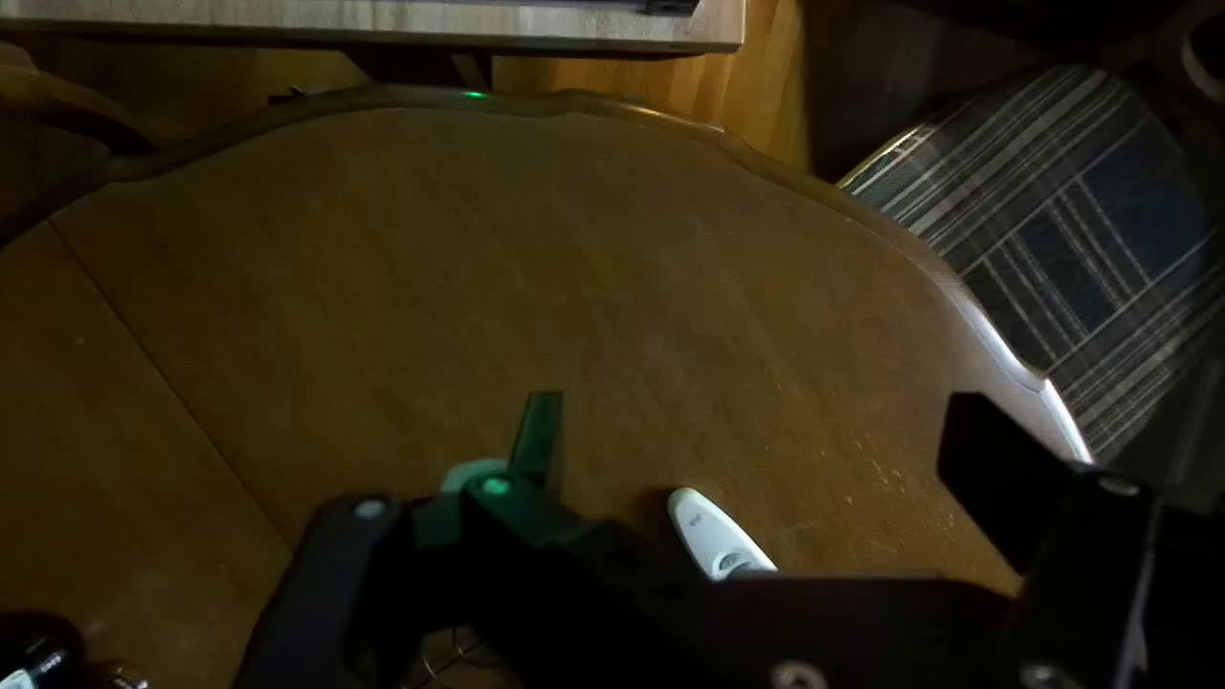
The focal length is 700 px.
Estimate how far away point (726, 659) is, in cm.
7.2
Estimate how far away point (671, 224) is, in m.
0.551
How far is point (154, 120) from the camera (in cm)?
116.7
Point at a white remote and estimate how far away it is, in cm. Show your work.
Location: (724, 551)
Opposite edges: (694, 559), (734, 521)
Span in the image = sqrt((734 - 694)^2 + (559 - 521)^2) = 55 px
Actual span: about 4.4 cm
Depth = focal length * actual span / span in the image = 700 * 4.4 / 55 = 56.0 cm
